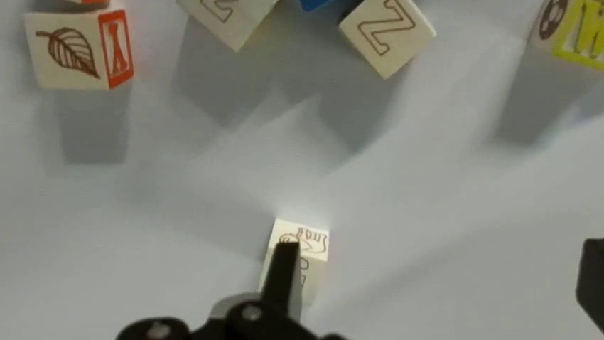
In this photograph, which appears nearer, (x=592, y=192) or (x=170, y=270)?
(x=592, y=192)

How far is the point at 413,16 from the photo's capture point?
20.5 centimetres

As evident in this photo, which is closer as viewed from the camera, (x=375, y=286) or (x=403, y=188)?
(x=403, y=188)

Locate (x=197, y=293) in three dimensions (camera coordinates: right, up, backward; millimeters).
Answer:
(-60, -72, -307)

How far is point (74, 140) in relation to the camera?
11.02 inches

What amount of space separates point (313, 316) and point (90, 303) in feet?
0.43

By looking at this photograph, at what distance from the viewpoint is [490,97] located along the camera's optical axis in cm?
24.9

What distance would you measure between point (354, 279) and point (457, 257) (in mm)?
60

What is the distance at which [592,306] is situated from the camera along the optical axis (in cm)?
14.3

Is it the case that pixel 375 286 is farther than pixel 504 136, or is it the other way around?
pixel 375 286

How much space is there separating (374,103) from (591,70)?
104mm

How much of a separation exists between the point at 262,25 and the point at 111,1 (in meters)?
0.07

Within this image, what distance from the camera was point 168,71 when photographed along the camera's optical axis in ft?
0.86

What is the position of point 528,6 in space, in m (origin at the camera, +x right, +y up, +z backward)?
(0.102, 0.074, -0.231)

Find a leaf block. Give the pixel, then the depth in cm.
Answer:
(67, 50), 22.6 cm

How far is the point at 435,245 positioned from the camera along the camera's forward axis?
0.28 meters

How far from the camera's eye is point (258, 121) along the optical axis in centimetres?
26.6

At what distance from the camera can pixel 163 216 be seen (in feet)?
0.95
